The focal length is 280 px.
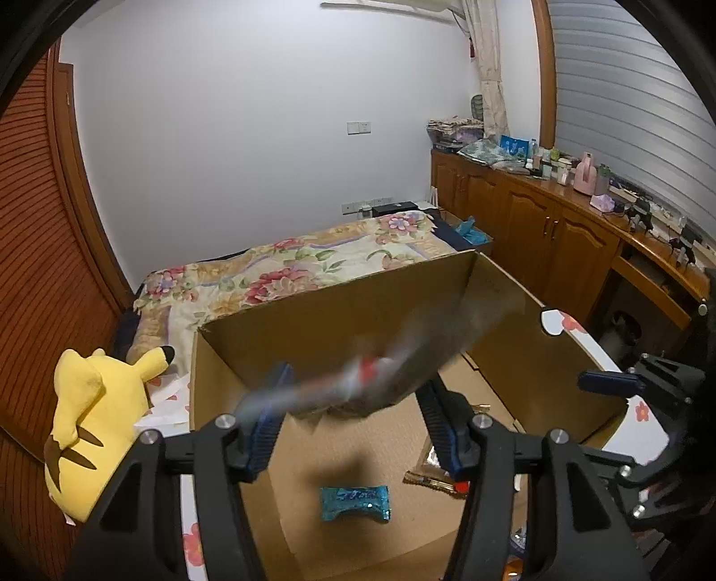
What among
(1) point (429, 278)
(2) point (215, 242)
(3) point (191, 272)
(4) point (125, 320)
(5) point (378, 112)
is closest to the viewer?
(1) point (429, 278)

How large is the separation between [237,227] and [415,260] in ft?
4.453

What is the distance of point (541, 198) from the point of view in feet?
3.680

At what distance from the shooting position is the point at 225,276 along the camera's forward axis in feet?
3.466

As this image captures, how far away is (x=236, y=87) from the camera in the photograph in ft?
3.991

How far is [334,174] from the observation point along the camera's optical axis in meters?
1.812

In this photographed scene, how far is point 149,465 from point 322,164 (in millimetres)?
1959

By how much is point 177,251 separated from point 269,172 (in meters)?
0.890

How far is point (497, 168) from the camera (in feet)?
4.463

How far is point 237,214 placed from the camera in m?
1.740

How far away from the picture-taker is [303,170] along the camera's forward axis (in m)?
1.722

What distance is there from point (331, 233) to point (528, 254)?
3.638ft

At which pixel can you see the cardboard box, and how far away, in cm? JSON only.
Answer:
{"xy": [340, 313], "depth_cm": 27.4}

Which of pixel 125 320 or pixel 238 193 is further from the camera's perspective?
pixel 238 193

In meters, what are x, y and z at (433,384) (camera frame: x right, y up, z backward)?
(0.030, -0.034, -0.099)

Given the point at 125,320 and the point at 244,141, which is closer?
the point at 125,320

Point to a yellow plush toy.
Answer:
(90, 420)

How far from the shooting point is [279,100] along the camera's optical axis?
4.498ft

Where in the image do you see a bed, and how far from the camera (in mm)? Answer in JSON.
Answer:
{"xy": [287, 273], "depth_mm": 1033}

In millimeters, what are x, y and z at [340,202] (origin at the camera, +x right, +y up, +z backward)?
(-114, 703, -1966)
